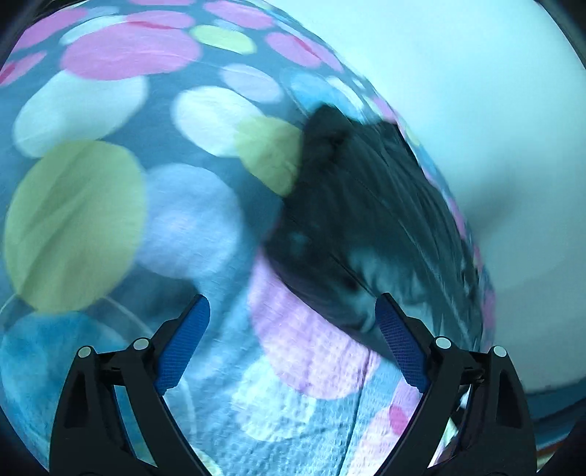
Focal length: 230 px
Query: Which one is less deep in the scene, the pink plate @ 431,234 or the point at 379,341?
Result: I don't see a pink plate.
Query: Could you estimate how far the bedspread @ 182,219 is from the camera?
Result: 0.121 metres
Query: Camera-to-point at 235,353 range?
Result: 0.112 metres
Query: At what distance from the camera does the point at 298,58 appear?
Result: 0.307 metres
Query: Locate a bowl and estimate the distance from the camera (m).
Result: This image doesn't seem to have a bowl in it.
